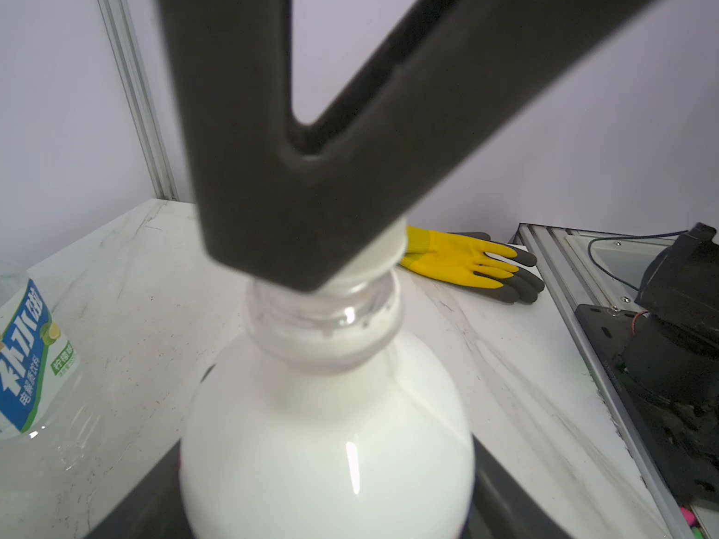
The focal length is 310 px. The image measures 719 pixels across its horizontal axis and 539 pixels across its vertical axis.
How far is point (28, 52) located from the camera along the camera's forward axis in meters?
0.38

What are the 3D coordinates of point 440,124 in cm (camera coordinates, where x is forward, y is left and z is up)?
(3.1, -0.8, 1.3)

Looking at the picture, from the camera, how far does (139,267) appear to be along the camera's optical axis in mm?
418

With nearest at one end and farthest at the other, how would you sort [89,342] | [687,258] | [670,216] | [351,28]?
[687,258]
[89,342]
[351,28]
[670,216]

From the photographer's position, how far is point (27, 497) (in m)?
0.20

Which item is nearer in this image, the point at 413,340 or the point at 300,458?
the point at 300,458

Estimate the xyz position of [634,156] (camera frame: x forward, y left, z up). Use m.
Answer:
(0.525, -0.422, 0.164)

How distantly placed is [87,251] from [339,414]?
0.56 metres

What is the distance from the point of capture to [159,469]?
7.4 cm

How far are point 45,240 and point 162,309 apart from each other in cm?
27.4

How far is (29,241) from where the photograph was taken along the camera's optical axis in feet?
1.37

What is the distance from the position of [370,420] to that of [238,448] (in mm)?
27

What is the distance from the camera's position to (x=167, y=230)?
50.3 cm

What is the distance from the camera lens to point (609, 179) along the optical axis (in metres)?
0.55

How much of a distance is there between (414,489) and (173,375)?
0.997ft

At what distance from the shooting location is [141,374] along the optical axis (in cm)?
28.8

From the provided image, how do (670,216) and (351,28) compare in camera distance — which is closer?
(351,28)

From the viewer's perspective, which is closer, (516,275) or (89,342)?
(89,342)

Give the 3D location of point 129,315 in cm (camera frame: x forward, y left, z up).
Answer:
(34.7, 27.4, -5.1)

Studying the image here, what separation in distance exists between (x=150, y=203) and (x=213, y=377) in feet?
2.14

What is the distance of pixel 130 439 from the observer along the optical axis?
0.24 meters

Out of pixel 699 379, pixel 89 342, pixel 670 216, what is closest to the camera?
pixel 699 379

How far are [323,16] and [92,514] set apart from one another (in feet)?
1.95
